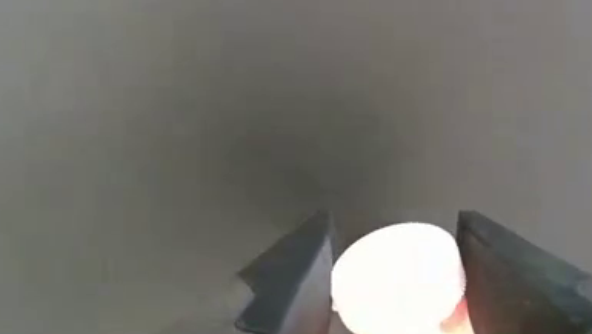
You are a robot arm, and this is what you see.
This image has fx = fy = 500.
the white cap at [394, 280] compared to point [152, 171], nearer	The white cap at [394, 280].
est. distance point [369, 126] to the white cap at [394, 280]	4.3 centimeters.
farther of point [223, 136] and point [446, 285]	Point [223, 136].
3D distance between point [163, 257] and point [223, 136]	3.2 centimeters.
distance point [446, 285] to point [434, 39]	6.3 centimeters.
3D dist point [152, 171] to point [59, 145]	2.0 centimeters.
